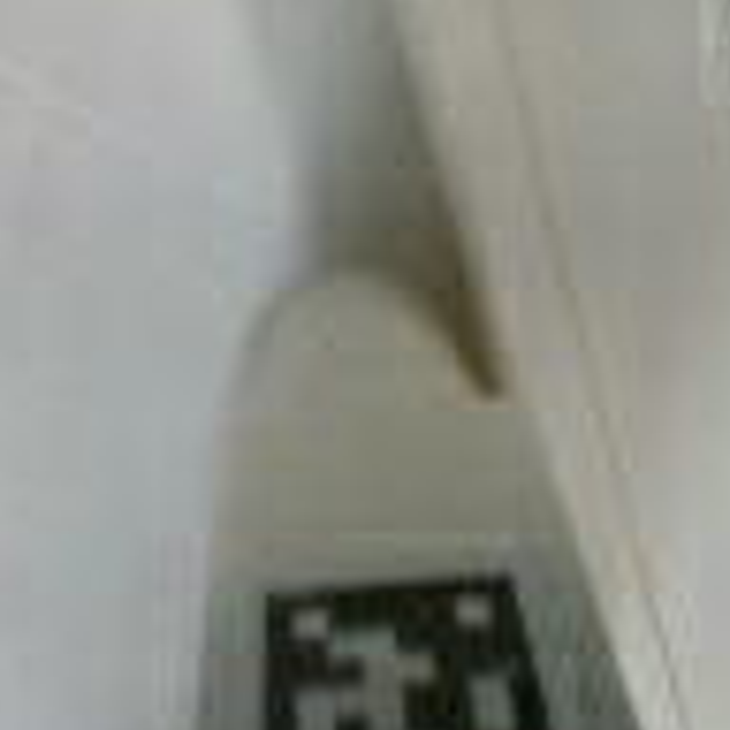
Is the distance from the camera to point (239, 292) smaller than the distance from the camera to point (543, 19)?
no
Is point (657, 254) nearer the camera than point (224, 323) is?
yes
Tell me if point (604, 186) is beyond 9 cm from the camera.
yes
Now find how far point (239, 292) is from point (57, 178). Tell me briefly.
I'd say 2.2 cm.
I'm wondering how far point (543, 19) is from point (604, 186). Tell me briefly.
It's about 1.1 cm.
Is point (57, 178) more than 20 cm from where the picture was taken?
no
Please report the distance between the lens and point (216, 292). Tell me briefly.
Depth: 14.1 cm.
